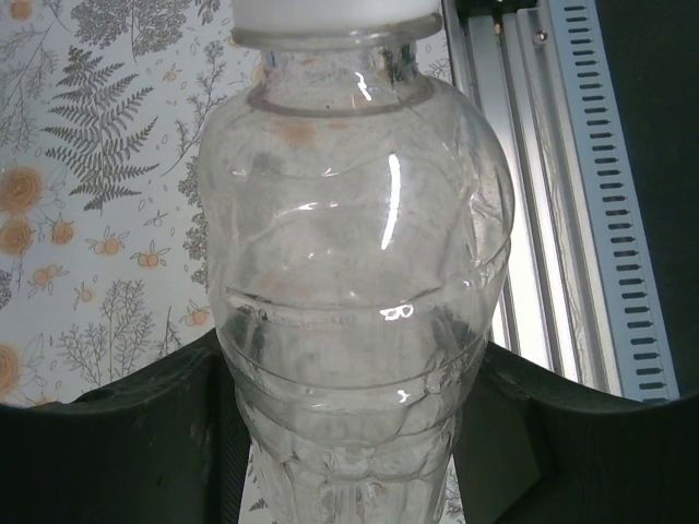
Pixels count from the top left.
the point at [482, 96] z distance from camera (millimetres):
358
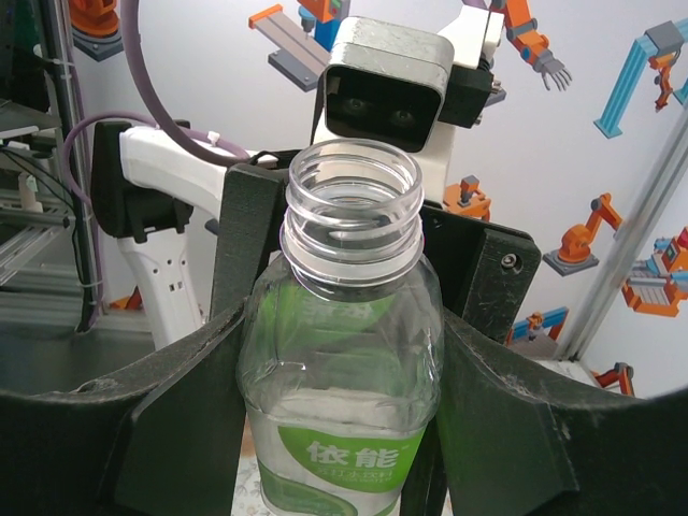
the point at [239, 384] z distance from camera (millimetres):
119
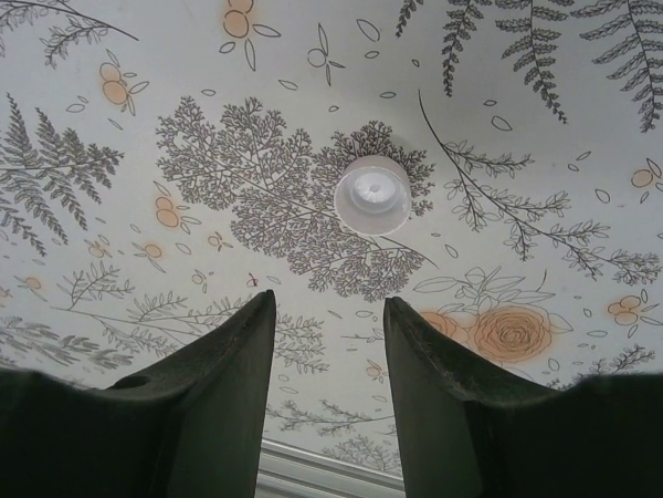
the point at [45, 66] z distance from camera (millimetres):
178
